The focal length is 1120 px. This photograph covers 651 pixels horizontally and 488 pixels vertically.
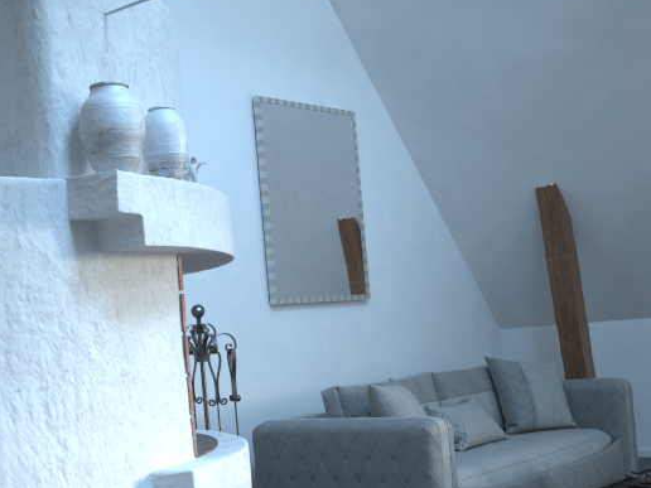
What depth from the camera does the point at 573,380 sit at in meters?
7.11

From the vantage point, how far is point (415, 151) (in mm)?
7667

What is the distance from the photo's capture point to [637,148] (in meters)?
6.95

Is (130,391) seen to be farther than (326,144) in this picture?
No

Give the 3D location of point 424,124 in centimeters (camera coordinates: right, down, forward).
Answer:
(64, -78, 748)

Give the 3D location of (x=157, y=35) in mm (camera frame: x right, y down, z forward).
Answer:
(-603, -741, 4029)

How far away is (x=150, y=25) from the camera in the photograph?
13.0ft

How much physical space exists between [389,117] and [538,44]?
3.87ft

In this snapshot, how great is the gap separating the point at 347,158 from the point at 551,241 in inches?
58.5

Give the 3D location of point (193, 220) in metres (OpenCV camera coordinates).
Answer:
(-0.44, -0.08, 3.72)

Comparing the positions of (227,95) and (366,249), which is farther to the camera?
(366,249)

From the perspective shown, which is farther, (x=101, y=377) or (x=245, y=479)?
(x=245, y=479)

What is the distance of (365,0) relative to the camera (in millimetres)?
7036

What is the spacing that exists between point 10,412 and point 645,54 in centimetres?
460

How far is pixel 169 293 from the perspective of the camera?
3.79m

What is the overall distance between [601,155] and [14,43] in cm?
448

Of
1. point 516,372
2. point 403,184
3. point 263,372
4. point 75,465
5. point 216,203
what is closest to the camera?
point 75,465

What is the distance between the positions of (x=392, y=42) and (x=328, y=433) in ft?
9.20

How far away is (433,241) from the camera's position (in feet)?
25.7

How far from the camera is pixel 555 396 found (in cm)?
685

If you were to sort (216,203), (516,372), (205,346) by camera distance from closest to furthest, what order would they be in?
(216,203) → (205,346) → (516,372)

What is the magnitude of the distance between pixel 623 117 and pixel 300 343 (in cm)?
234

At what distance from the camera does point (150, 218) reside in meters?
3.46
